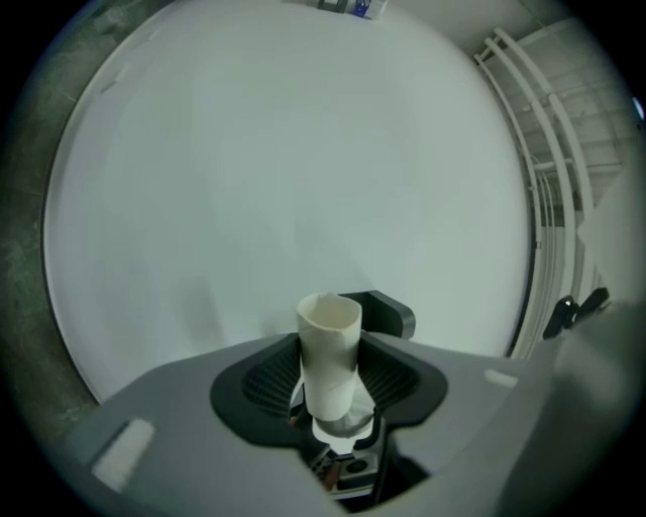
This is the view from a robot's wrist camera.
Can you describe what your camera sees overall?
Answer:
A wide fisheye view shows a large, mostly bare white surface with a white cylindrical object at the gripper in the foreground. White rails or pipes run along the right side, and a dark greenish-grey floor shows on the left. A small item with blue and white on it sits at the top edge.
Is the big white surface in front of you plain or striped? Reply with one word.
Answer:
Plain
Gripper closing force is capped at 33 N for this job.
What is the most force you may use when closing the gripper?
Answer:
33 N
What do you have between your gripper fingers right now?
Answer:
I have a white, open-topped cylindrical object between my fingers.
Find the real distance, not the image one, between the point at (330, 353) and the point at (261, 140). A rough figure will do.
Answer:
286mm.
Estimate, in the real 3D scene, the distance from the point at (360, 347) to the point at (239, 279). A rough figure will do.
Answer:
179mm.
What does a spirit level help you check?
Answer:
Whether a surface is level or plumb
